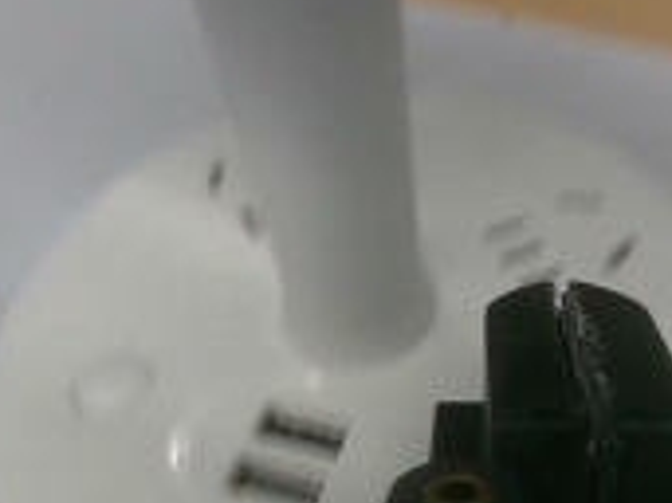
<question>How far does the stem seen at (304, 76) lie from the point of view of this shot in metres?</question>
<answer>0.094 m</answer>
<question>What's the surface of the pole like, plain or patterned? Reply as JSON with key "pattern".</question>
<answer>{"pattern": "plain"}</answer>
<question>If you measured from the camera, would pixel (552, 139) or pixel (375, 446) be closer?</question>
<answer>Pixel (375, 446)</answer>
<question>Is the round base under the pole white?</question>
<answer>Yes, it's white.</answer>
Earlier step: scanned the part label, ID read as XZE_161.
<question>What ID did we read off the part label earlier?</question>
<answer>XZE_161</answer>
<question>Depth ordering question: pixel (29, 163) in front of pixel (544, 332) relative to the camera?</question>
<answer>No</answer>
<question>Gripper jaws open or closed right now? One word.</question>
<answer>Closed</answer>
